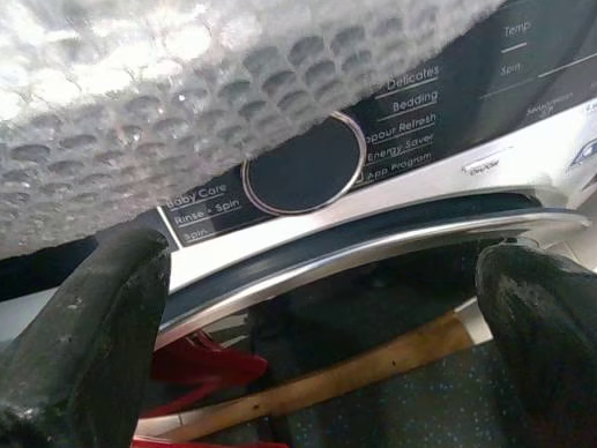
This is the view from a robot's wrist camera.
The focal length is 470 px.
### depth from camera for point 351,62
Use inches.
4.4 inches.

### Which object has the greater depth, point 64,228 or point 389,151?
Point 389,151.

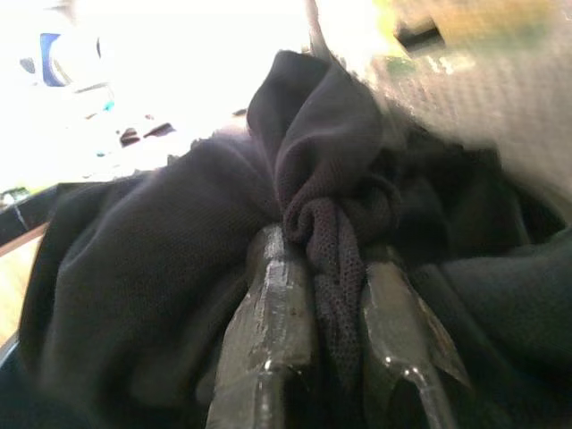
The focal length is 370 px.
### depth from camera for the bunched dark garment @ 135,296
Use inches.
3.6 inches.

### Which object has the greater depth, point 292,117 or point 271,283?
Point 292,117.

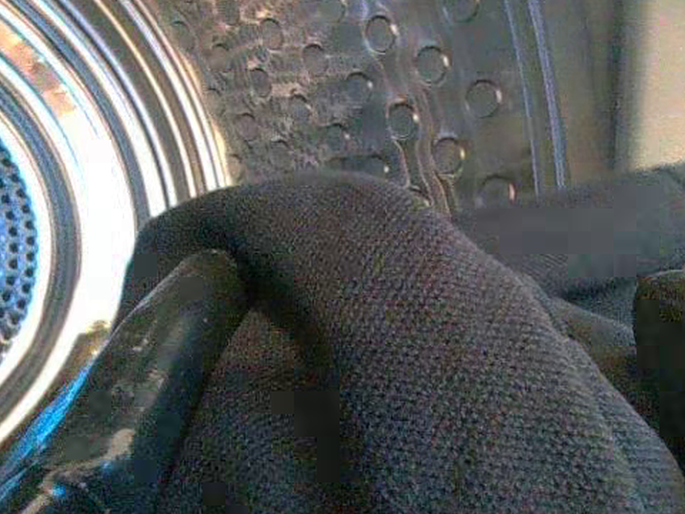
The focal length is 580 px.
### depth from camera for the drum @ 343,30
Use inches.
14.2 inches.

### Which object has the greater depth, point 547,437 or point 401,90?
Point 401,90.

